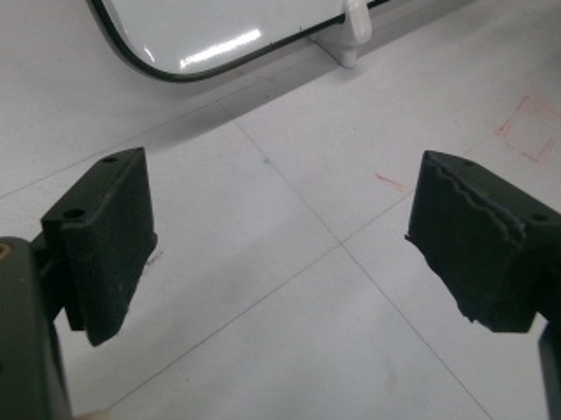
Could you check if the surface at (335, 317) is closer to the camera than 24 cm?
yes

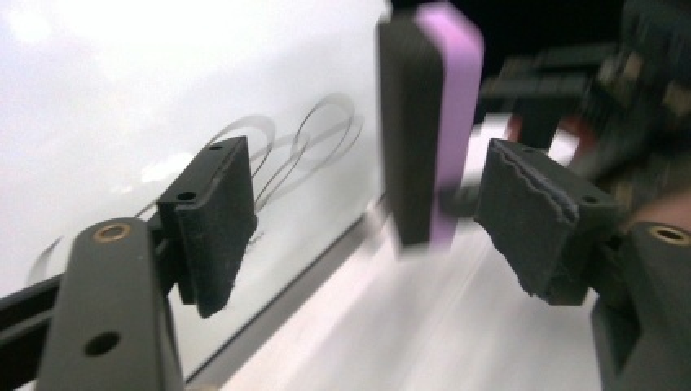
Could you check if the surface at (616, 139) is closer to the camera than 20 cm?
yes

